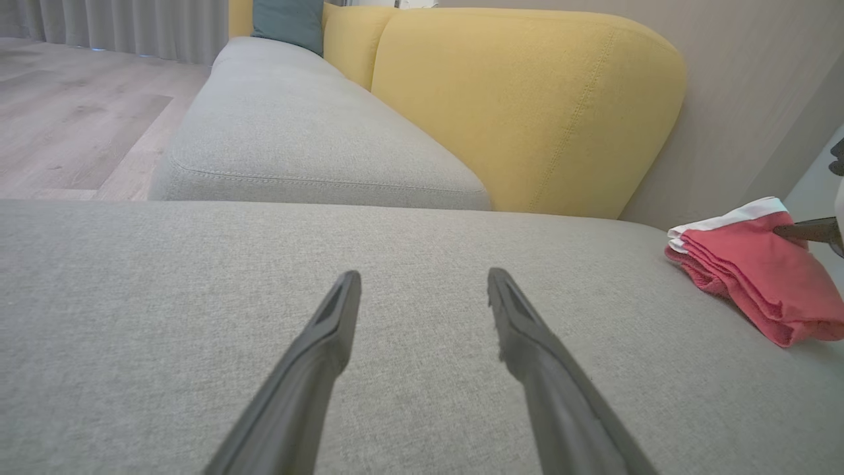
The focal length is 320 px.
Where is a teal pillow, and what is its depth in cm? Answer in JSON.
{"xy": [287, 24], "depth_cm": 211.2}
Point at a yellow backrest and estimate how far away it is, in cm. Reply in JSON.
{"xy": [528, 99], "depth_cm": 61.8}
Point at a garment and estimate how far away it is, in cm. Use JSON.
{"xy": [759, 278], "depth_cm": 32.5}
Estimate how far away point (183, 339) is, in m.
0.155
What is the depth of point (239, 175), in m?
0.433
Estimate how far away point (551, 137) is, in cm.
58.3
